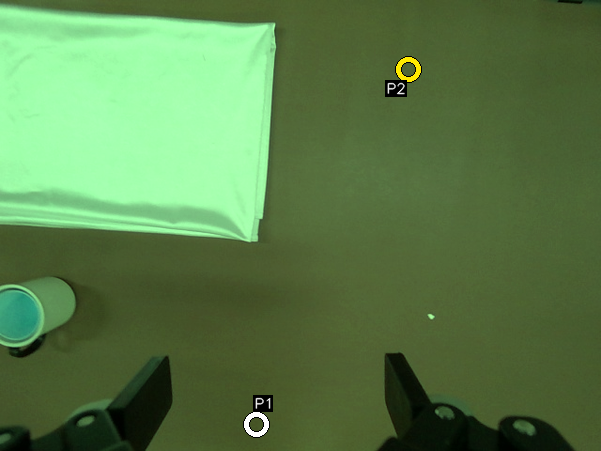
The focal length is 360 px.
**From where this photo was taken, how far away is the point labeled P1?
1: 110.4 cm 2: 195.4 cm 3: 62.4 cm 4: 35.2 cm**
3

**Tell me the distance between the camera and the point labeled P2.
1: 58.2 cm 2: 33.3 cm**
1

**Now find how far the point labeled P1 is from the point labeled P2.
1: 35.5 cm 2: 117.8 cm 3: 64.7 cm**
3

